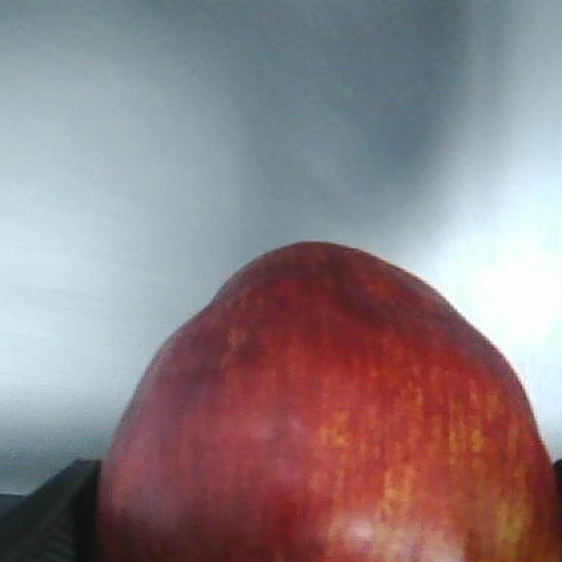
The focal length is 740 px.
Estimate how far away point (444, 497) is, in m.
0.09
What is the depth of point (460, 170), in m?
0.19
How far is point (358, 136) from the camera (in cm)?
18.0
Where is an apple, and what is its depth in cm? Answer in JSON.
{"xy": [332, 509], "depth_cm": 8.4}
